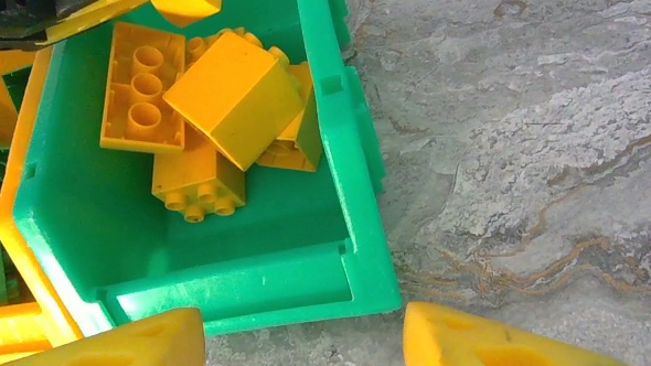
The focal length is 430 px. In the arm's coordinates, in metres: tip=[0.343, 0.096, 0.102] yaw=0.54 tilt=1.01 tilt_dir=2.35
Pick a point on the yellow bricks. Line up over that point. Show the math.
Yellow bricks: pixel (232, 97)
Where the gripper would land: (382, 361)
Error right in the image ≈ -0.031 m
Error up in the image ≈ 0.084 m
Image right, in the arm's axes = (cos(yaw), sin(yaw)) = (cos(0.54), sin(0.54)) = (0.858, 0.514)
Image up, in the arm's axes = (-sin(yaw), cos(yaw)) = (-0.514, 0.858)
Move = error right × image right + error up × image up = -0.031 × (0.858, 0.514) + 0.084 × (-0.514, 0.858) = (-0.070, 0.056) m
Goal = tip + move = (0.343, 0.096) + (-0.070, 0.056) = (0.273, 0.152) m
Length of the move = √((-0.070)² + 0.056²) = 0.090 m
Lined up already (within 0.02 m)? 0.090 ≥ 0.02, so no
